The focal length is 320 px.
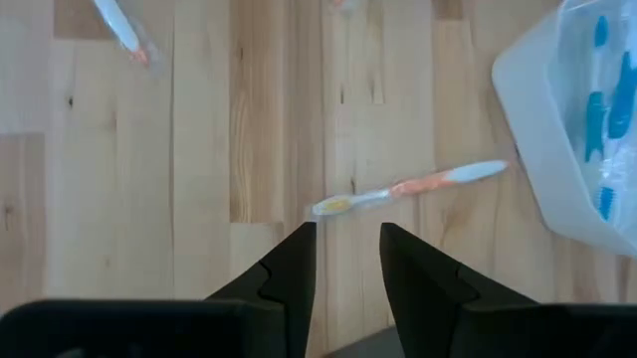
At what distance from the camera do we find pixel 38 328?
0.119 feet

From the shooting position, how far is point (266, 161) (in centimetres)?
26.6

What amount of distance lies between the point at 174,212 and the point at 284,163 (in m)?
0.095

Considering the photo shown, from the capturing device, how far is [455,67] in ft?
0.946

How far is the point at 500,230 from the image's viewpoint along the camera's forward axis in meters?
0.288

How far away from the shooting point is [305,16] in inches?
10.77

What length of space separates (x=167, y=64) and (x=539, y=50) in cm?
28.6

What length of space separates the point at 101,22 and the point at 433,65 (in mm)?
276

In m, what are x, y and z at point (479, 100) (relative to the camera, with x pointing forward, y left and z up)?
(0.290, -0.145, 0.072)

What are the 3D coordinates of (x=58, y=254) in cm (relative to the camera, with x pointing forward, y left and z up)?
(24.4, 19.8, -5.6)

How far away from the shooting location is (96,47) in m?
0.252

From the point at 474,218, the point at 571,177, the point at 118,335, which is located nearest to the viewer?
the point at 118,335

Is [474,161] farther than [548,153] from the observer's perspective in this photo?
Yes

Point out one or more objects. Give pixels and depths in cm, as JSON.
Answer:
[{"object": "white bin", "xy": [576, 129], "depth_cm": 28.2}, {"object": "orange-and-white toothbrush", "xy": [408, 187], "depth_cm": 27.6}]

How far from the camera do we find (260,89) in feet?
0.876

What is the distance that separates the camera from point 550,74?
0.768ft

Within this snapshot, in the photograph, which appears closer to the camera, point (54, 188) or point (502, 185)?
point (54, 188)

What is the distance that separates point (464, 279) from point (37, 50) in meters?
0.328
